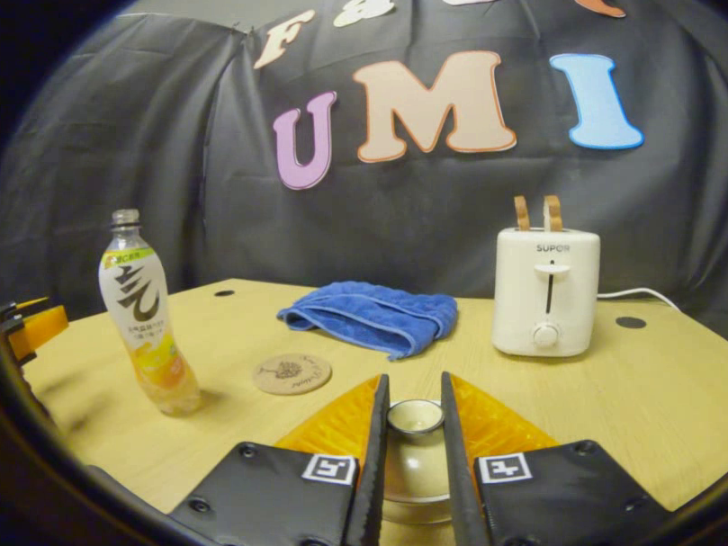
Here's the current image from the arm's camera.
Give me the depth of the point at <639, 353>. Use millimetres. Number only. 256
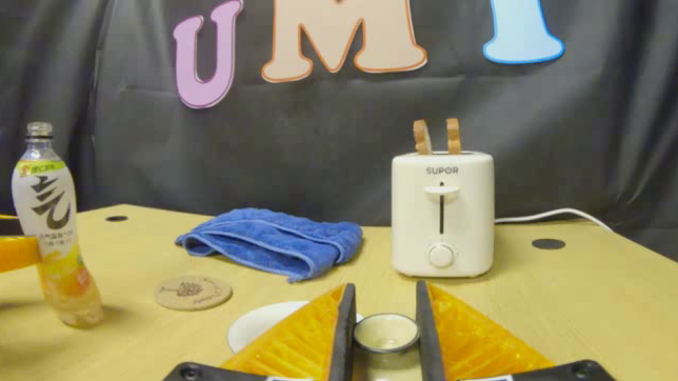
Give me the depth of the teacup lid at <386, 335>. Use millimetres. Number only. 123
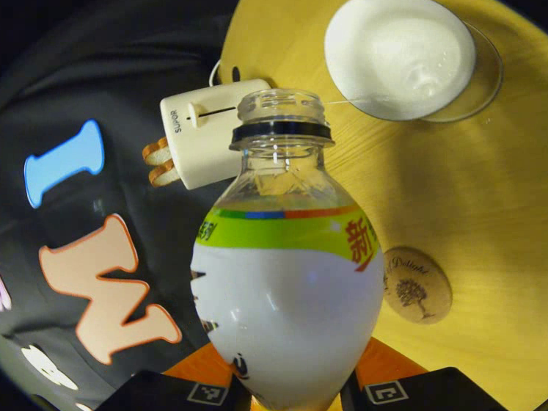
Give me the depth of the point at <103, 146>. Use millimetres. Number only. 503
